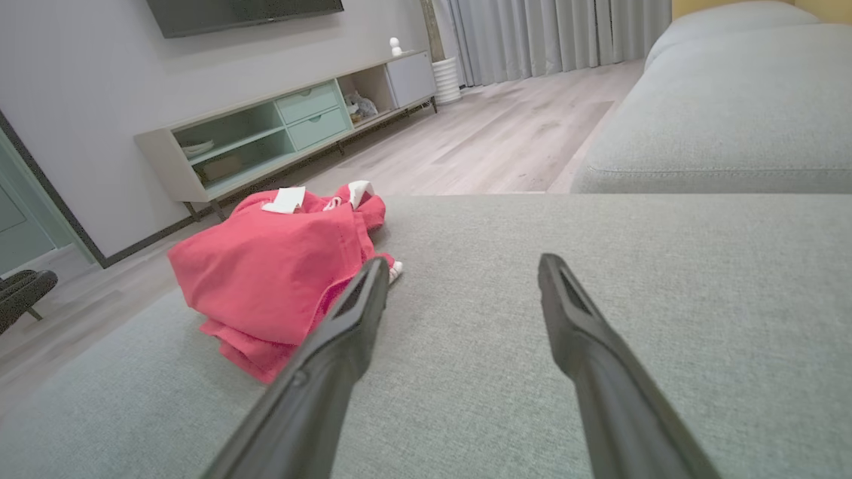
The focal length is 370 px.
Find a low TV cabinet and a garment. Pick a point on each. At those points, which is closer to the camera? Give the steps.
Low TV cabinet: pixel (277, 132), depth ≈ 204.6 cm
Garment: pixel (277, 267), depth ≈ 25.6 cm
Depths: 25.6 < 204.6
Closer to the camera: garment
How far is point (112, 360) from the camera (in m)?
0.34
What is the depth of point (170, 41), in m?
1.76
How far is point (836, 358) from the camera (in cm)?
16.3
